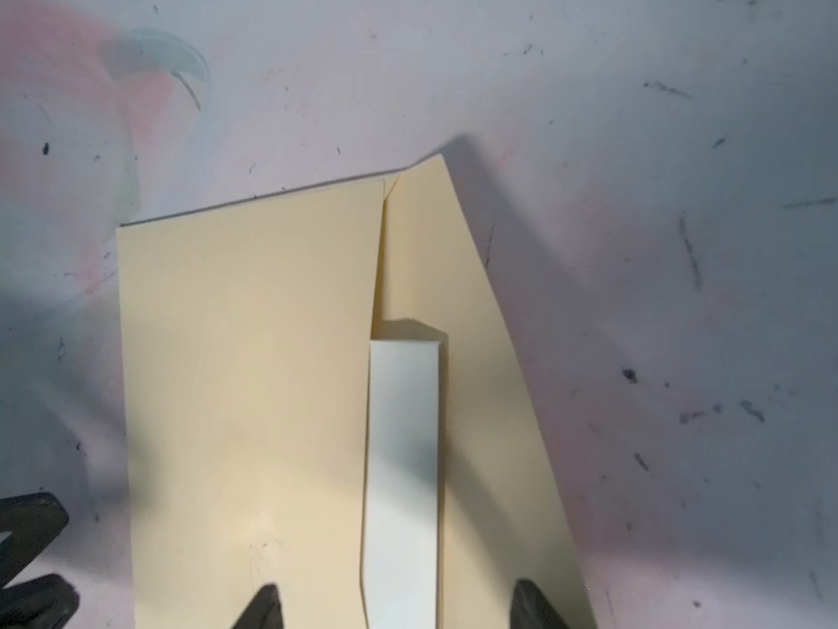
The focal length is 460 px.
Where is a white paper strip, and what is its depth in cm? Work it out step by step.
Location: (404, 482)
Edge pixels: (363, 532), (438, 533)
Size in the image = √((438 − 363)² + (533 − 532)²) = 75 px
Actual size ≈ 2.2 cm
Distance from the camera = focal length × actual size / size in the image = 460 × 2.2 / 75 = 13.5 cm
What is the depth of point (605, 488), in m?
0.12
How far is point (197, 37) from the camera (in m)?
0.16
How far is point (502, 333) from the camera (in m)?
0.12
